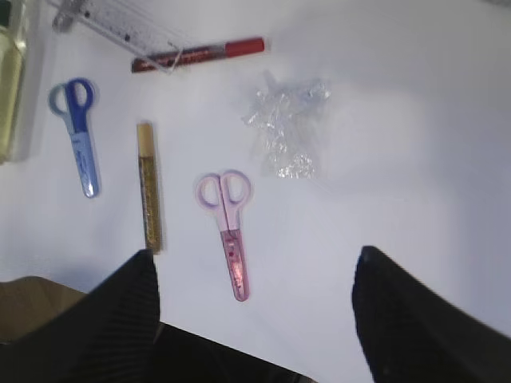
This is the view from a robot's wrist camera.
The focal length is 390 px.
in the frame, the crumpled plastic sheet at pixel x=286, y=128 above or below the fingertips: above
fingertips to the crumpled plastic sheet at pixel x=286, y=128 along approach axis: 0.234 meters
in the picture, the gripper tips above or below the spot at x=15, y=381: above
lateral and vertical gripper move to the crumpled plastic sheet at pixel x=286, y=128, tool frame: 0.034 meters right, 0.031 meters down
